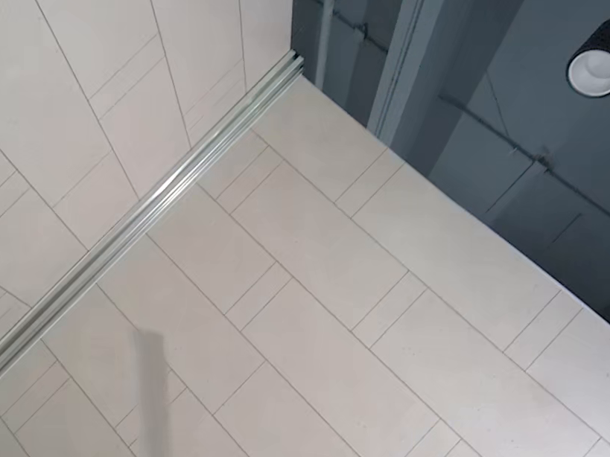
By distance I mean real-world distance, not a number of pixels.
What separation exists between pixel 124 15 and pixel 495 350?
650 millimetres

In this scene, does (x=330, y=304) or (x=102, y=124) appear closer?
(x=102, y=124)

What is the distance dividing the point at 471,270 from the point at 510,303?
0.224 ft

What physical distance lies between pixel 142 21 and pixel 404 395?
586 mm

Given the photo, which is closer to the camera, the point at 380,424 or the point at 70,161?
the point at 70,161

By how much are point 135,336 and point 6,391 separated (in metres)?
0.239

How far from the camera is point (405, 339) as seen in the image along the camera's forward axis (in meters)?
0.783

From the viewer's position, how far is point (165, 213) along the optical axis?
0.836 meters

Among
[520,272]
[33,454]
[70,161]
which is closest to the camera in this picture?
[70,161]

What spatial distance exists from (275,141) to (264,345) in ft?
1.058

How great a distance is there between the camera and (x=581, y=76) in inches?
63.78

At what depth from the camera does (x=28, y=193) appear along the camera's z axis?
1.978ft

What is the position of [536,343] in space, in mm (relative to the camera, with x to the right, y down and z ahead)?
(319, 163, 793)

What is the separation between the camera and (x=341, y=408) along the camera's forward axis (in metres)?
0.741

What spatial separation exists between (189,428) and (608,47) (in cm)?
137.7

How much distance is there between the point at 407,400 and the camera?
0.753m

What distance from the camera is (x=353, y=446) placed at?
0.723m

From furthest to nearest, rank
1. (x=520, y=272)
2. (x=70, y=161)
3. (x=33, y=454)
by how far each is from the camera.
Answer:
(x=520, y=272)
(x=33, y=454)
(x=70, y=161)

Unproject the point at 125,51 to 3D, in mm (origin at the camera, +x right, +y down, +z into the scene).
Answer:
(-220, -196, 614)

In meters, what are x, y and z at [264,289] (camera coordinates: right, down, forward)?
(-0.069, 0.094, 0.797)

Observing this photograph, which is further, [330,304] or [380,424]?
[330,304]

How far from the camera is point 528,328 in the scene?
0.799 m

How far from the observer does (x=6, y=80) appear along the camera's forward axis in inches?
19.58
